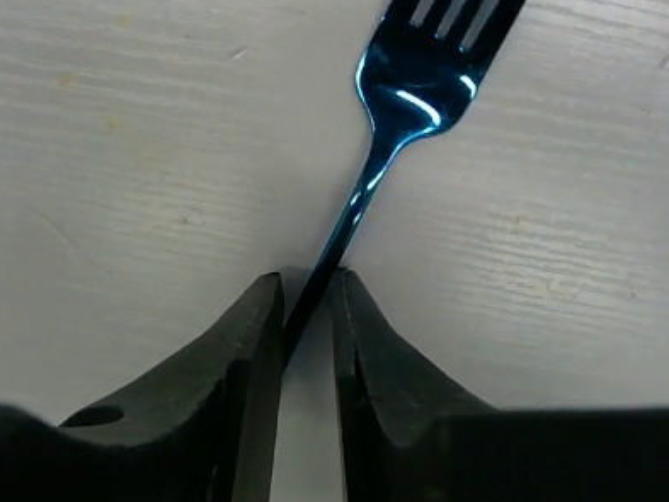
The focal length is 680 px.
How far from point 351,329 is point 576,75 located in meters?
0.070

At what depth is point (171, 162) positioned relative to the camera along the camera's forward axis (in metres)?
0.141

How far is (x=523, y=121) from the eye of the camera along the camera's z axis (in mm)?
136

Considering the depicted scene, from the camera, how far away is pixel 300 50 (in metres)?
0.132

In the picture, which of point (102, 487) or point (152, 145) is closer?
point (102, 487)

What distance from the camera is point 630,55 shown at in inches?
5.16

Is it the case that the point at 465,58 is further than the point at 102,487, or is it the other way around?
the point at 465,58

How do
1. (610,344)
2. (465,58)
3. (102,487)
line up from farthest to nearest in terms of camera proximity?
(610,344)
(465,58)
(102,487)

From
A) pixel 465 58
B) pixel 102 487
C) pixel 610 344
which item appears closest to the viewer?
pixel 102 487

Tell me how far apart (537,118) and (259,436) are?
83 millimetres

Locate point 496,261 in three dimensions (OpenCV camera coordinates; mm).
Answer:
(35, 2, 147)

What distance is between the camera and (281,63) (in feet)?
0.437

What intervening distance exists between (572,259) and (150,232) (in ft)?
0.302

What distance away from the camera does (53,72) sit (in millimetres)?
135

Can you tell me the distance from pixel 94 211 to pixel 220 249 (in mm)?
28

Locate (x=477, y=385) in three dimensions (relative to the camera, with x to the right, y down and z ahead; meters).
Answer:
(0.033, 0.031, 0.158)

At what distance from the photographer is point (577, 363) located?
15.5 centimetres

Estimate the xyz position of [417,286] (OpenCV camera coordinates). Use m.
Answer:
(0.018, 0.008, 0.150)

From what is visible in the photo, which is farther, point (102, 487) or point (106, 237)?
point (106, 237)

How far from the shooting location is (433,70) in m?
0.131

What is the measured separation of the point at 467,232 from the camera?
5.71 inches
